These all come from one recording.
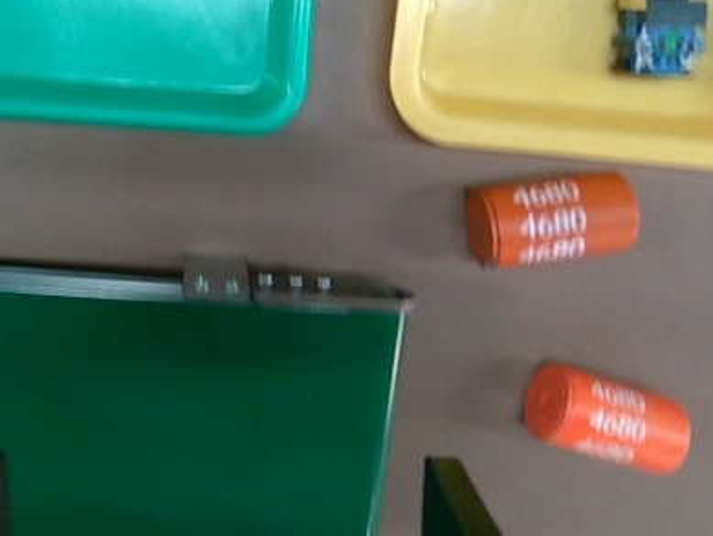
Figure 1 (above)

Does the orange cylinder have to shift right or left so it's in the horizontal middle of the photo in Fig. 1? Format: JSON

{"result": "left"}

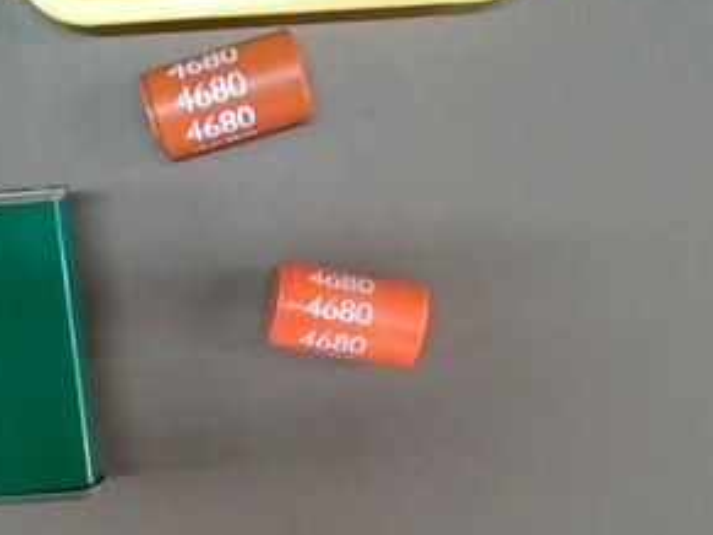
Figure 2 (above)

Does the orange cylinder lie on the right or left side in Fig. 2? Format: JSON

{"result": "left"}

